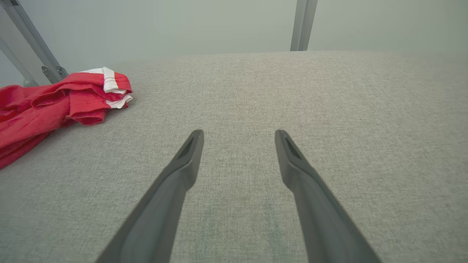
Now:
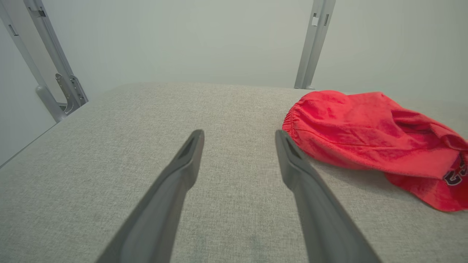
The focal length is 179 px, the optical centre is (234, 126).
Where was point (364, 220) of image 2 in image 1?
[367, 171]
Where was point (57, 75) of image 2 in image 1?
[43, 68]
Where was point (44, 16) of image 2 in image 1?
[16, 5]
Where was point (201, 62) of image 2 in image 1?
[188, 36]
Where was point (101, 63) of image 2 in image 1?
[85, 49]
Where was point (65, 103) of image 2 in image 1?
hidden
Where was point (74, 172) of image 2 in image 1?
[59, 153]
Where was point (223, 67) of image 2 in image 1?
[213, 39]
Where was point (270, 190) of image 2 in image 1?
[263, 150]
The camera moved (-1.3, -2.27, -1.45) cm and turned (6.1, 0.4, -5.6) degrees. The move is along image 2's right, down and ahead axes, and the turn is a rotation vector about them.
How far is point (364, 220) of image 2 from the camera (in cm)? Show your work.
Same point in image 1: (367, 171)
Lens distortion: too large to triangulate
Depth by eye ≈ 16.8 cm
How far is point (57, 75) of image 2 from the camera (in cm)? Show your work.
Same point in image 1: (43, 68)
Lens distortion: too large to triangulate
Depth by eye ≈ 65.6 cm
